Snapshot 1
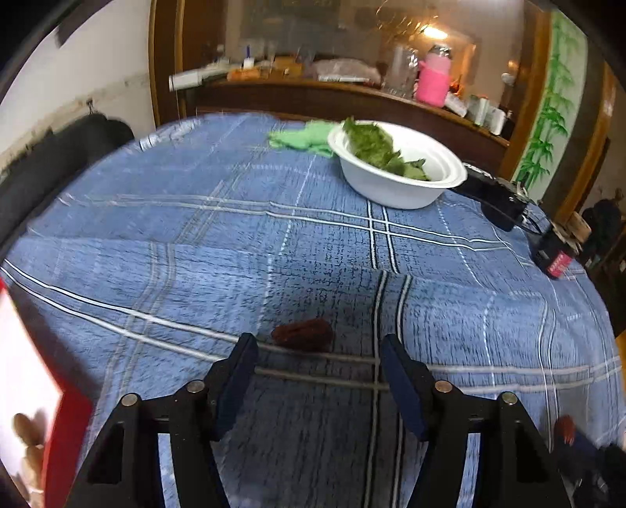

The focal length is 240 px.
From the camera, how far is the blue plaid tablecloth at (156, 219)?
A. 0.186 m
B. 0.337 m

A

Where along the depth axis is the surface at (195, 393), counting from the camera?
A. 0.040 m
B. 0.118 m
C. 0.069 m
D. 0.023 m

C

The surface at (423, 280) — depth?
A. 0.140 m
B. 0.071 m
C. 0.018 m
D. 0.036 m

A

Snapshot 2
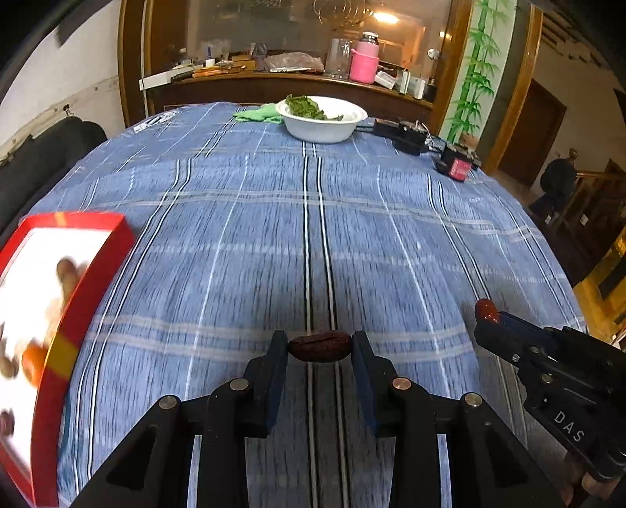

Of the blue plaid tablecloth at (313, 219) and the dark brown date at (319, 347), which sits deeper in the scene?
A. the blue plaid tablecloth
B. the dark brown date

A

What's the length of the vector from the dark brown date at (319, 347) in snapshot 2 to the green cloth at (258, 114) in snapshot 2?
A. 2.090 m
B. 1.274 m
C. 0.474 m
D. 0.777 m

C

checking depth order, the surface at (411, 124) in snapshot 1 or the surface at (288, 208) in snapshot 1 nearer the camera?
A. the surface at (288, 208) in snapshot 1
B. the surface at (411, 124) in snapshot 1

A

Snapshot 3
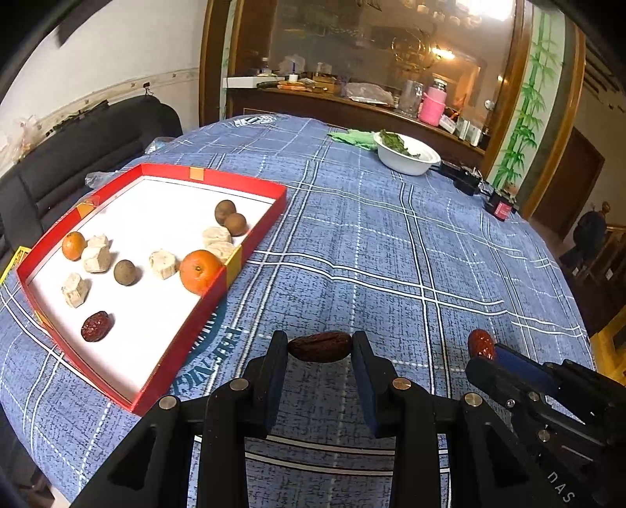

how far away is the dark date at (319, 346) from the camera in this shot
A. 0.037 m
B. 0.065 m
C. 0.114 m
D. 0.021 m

C

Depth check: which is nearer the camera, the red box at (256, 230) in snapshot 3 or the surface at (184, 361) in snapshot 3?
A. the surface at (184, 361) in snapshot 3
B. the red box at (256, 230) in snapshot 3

A

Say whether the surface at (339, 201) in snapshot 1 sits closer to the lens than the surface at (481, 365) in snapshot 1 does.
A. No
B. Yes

A

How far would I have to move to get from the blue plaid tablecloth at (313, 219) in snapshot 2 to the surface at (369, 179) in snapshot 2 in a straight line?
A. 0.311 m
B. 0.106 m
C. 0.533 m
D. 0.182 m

B

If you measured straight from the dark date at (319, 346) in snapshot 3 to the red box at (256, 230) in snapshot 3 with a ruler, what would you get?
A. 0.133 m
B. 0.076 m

A

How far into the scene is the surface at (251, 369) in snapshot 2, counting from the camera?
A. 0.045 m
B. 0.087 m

B

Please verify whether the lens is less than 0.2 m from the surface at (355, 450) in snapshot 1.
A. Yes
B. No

A

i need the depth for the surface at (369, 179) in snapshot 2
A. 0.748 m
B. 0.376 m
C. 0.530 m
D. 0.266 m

D

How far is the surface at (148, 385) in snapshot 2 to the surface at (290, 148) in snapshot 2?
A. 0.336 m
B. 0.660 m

A

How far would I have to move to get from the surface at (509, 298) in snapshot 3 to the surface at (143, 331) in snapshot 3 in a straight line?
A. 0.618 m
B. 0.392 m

B

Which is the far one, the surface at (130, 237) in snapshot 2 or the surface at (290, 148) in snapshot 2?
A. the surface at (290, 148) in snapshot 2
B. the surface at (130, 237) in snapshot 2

A

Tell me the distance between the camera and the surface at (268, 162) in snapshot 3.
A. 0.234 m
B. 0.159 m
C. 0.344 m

C

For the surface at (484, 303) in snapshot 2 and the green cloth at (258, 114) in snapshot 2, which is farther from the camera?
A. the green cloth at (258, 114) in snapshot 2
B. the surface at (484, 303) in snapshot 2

A

